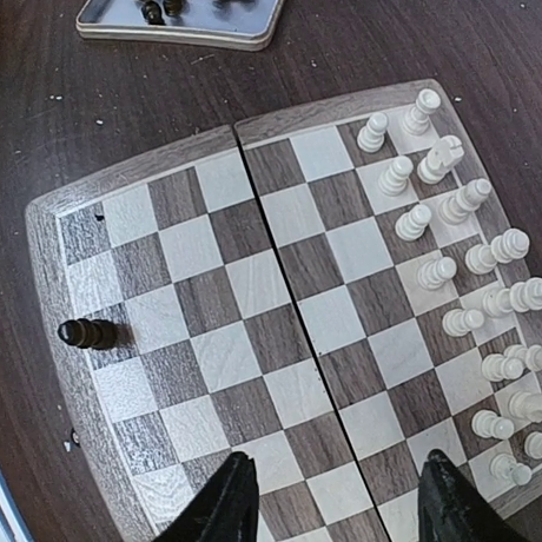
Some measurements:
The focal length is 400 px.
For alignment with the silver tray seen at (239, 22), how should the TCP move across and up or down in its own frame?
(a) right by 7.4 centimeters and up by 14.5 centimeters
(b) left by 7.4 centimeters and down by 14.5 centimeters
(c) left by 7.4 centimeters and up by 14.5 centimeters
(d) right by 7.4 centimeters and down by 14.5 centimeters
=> c
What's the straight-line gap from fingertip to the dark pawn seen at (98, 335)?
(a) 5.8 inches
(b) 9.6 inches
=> a
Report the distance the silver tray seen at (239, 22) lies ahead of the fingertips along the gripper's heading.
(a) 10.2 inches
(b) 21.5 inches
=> a
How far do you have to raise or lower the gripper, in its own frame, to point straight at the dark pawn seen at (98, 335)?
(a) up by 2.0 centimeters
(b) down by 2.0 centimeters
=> b
